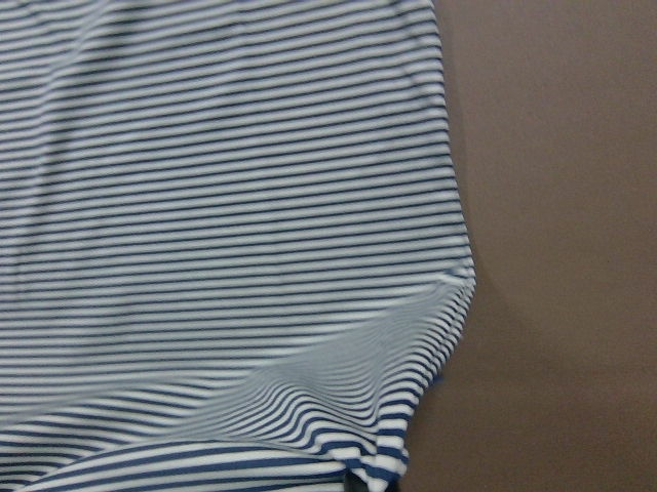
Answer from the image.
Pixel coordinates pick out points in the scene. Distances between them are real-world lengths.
Straight-line distance, the point at (546,461) to the point at (591,82)?

211 mm

What distance separates the point at (227,277) from the camera?

295 mm

Checking: how far is the point at (393,153) from my camera right now?

267 mm

Give me the depth of the point at (492,41).

253 mm

Work out how far the point at (546,461) is from the camera's viewpoint.

270 mm

Q: distance between the point at (71,129) and the point at (393,153)?

203 mm

which is nearer, the point at (71,129) or the point at (591,82)

the point at (591,82)

